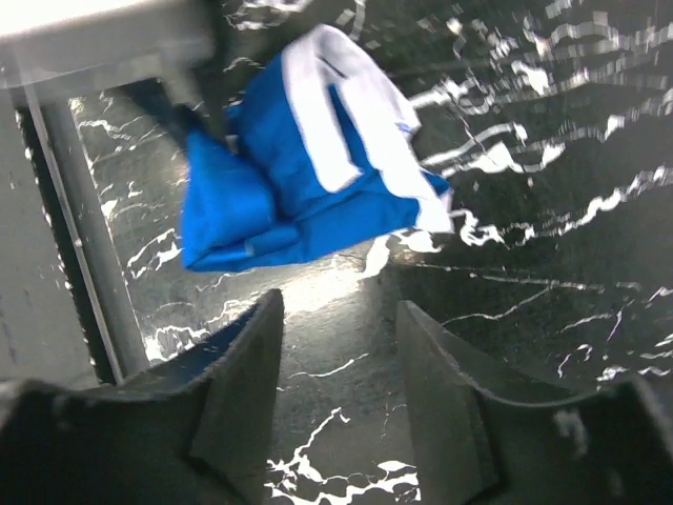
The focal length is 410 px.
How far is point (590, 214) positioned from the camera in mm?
223

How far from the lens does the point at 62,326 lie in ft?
0.959

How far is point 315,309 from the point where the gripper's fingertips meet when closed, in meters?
0.109

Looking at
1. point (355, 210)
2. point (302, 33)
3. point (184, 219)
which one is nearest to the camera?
point (184, 219)

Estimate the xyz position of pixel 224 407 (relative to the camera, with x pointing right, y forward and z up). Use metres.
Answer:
(-0.022, 0.079, -0.029)

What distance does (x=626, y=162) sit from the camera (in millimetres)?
219

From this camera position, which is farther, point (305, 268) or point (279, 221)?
point (305, 268)

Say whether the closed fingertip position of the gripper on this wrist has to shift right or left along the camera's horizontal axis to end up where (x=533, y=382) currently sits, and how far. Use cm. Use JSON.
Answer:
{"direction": "right", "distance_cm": 3.8}

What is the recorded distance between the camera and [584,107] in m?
0.222

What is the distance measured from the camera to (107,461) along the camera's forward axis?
0.047 meters

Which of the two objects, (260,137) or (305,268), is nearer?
(260,137)

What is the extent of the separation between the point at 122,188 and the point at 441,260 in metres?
0.218

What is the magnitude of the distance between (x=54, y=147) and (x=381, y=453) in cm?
30.7

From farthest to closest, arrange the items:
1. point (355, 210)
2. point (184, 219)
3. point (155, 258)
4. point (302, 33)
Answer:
point (155, 258) → point (302, 33) → point (355, 210) → point (184, 219)

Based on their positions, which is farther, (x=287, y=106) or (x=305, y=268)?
(x=305, y=268)

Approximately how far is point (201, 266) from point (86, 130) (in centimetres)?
15.6

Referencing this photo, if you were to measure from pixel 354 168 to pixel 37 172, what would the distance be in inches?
9.53

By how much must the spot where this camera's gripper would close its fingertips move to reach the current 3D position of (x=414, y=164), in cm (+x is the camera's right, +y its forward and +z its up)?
(3.9, 6.0, 6.6)

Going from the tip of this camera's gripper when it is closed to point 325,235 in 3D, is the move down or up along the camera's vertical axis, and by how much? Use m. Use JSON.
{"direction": "up", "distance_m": 0.032}

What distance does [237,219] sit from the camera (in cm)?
20.4

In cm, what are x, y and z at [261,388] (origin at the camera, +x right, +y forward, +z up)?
(-2.2, 11.2, -3.6)

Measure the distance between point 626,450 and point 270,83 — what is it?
0.228 m

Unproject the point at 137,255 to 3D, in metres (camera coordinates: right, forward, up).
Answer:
(-0.139, 0.280, 0.001)

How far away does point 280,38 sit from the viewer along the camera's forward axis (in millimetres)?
255

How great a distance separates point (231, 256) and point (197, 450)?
0.157 m

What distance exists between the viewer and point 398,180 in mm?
208

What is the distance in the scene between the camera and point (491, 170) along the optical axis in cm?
23.3
